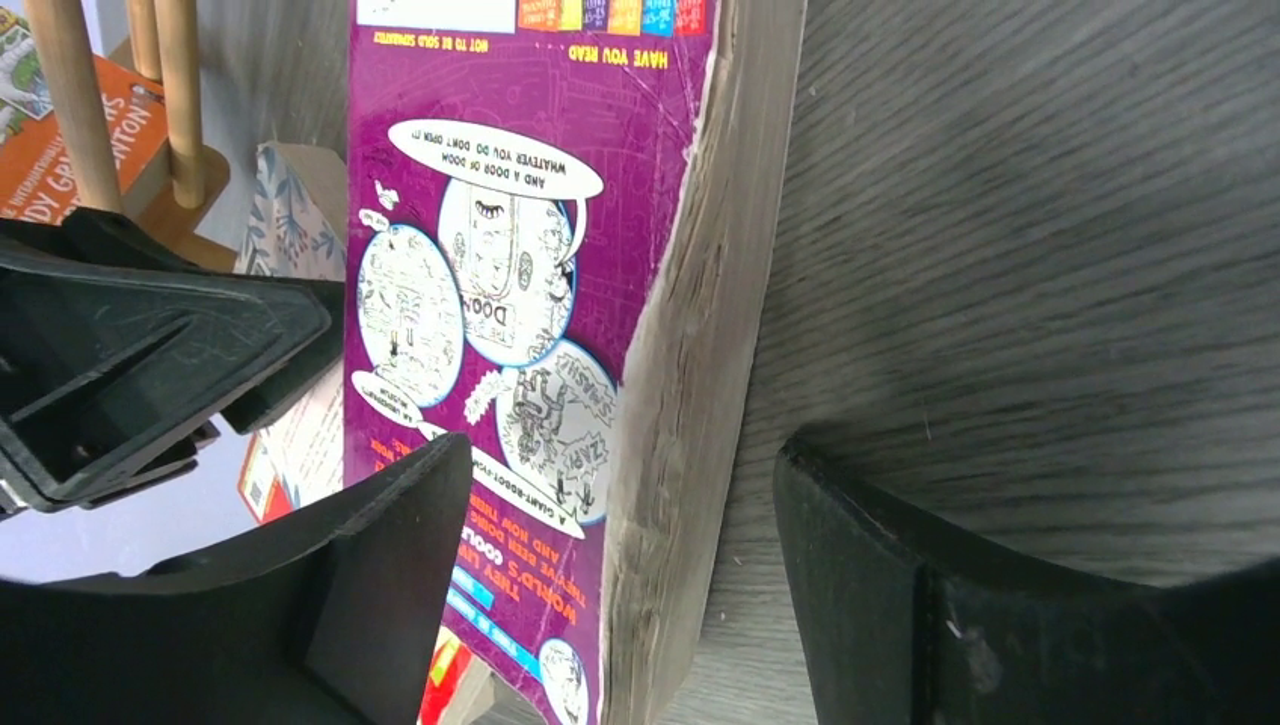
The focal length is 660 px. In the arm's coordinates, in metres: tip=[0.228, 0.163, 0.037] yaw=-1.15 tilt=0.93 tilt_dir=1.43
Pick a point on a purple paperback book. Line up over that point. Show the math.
Purple paperback book: pixel (526, 127)
Where the gripper would land: (619, 449)
Error right in the picture ≈ -0.025 m
Error up in the picture ≈ 0.068 m
Picture right, in the arm's axes = (cos(yaw), sin(yaw)) = (cos(-1.15), sin(-1.15)) = (0.408, -0.913)
Picture up, in the arm's axes = (-sin(yaw), cos(yaw)) = (0.913, 0.408)
Move = error right × picture right + error up × picture up = -0.025 × (0.408, -0.913) + 0.068 × (0.913, 0.408) = (0.052, 0.051) m
New position = tip + move = (0.228, 0.163) + (0.052, 0.051) = (0.280, 0.214) m
Distance to move = √(0.052² + 0.051²) = 0.073 m
Lined up before moving (within 0.02 m)? 0.073 ≥ 0.02, so no
